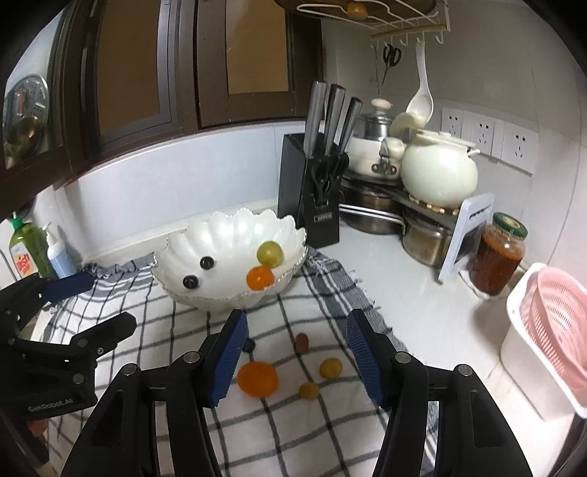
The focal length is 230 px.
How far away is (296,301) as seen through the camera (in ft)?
1.168

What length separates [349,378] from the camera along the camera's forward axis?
0.787 feet

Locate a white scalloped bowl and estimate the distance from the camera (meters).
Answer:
(228, 239), 0.486 meters

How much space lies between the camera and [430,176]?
1.025 ft

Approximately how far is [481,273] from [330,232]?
1.077ft

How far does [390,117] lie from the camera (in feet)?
1.340

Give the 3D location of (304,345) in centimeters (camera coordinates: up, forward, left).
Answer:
(-12.0, 27.7, -1.0)

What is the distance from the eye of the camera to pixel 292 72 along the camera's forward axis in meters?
0.479

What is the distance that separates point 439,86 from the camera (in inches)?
14.01

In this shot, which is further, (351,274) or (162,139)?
(162,139)

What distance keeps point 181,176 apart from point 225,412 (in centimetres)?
47.1

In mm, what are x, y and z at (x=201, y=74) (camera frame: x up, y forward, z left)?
(430, 384, 232)

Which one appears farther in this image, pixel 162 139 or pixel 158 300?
pixel 162 139

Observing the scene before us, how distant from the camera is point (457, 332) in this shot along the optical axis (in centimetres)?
27.3

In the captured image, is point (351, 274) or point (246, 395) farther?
point (351, 274)

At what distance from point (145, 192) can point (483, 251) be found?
0.716 meters

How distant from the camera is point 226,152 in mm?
469

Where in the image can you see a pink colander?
(554, 323)

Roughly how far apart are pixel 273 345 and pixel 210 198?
38.4 cm
